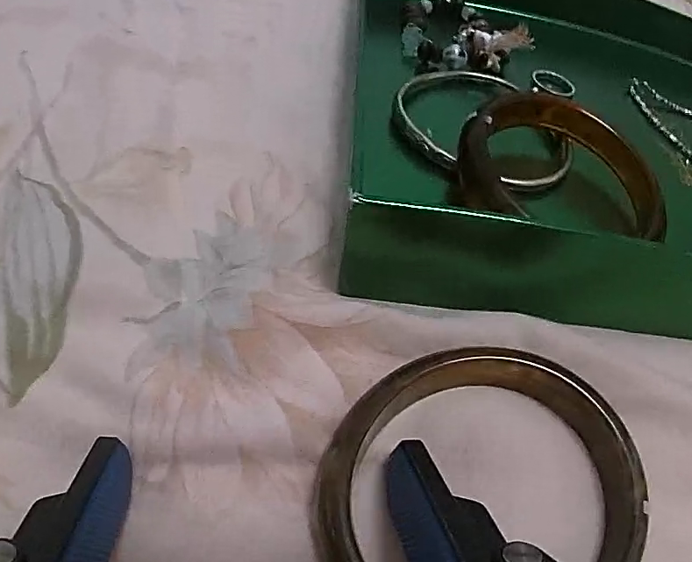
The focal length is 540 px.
### Could you figure out which of the green tray at (x=553, y=283) and the surface at (x=281, y=129) is farther away?
the surface at (x=281, y=129)

### which is nearer, the surface at (x=565, y=139) or the surface at (x=174, y=248)
Looks like the surface at (x=174, y=248).

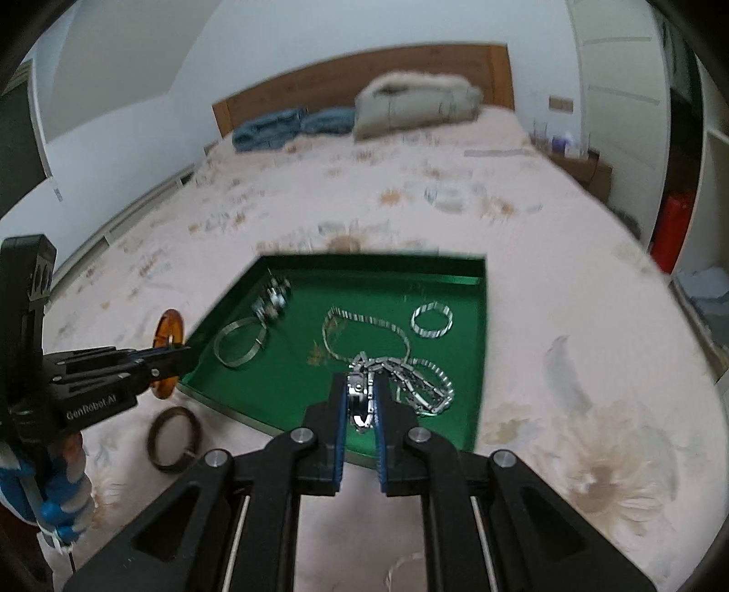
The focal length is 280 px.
### Could you figure out which of the surface at (x=160, y=124) and the surface at (x=479, y=94) is farther away?
the surface at (x=160, y=124)

### which is nearer, the surface at (x=216, y=212) or the surface at (x=209, y=439)
Looks like the surface at (x=209, y=439).

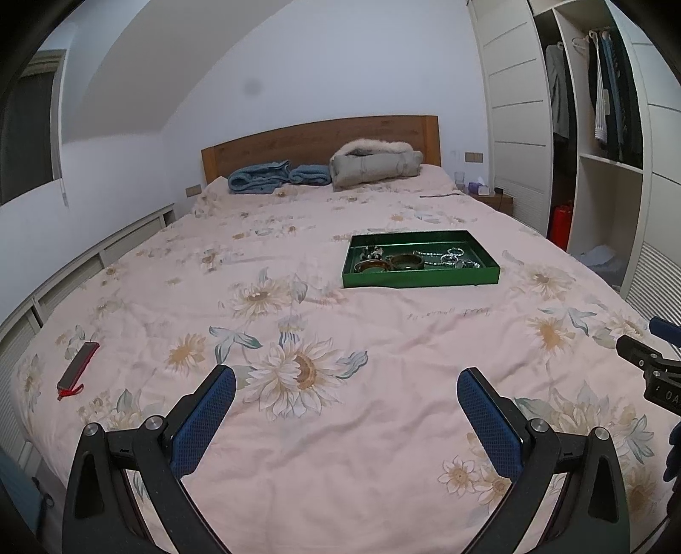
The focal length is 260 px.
### Could you figure out which of the grey fur-trimmed coat at (x=375, y=164) and the green tray at (x=419, y=279) is farther away?
the grey fur-trimmed coat

### which is nearer, the wooden headboard at (x=319, y=141) or the surface at (x=371, y=389)
Looks like the surface at (x=371, y=389).

